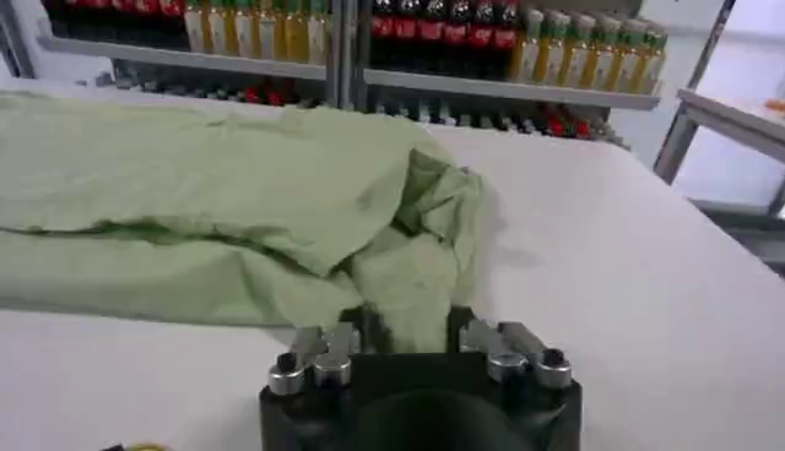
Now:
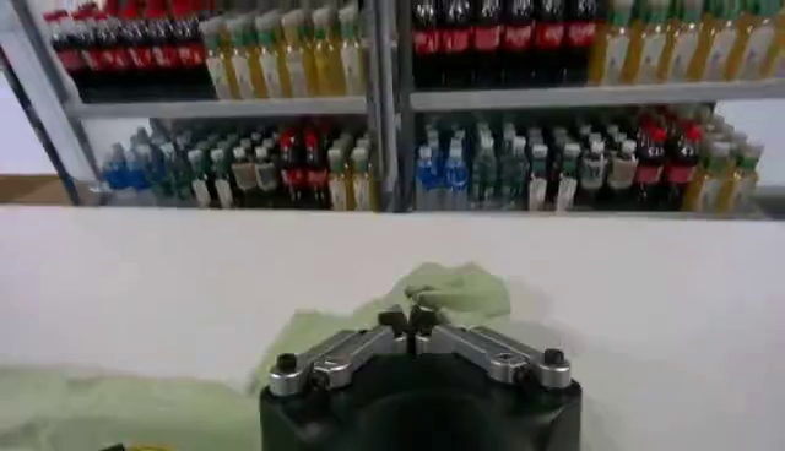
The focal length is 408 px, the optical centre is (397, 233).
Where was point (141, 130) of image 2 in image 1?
[106, 75]
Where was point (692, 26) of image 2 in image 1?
[584, 45]
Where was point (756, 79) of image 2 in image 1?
[628, 92]
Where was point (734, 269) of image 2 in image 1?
[540, 154]
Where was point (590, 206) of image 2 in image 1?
hidden
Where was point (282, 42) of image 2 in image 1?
[257, 8]
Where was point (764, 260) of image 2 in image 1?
[559, 154]
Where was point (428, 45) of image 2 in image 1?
[382, 29]
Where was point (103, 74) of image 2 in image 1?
[78, 10]
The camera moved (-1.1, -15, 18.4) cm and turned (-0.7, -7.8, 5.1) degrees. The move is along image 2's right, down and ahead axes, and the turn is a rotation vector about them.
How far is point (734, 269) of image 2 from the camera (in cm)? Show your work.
Match in image 1: (540, 154)
Lens distortion: small
With the camera's turn undone = (540, 154) rotated by (0.7, 7.8, -5.1) degrees = (598, 128)
Disparity in y = 128 − 269 = -141 px
Pixels from centre = 128 − 233 = -105 px
Depth = (focal length × move down − pixels from centre × move ahead) / disparity = (408 × (-15) − (-105) × 18.4) / (-141) = (-6120 − (-1932)) / (-141) = -4188 / (-141) = 29.7 cm
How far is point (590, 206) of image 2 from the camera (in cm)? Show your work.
Match in image 1: hidden, so can't triangulate
Depth ≈ 110.3 cm
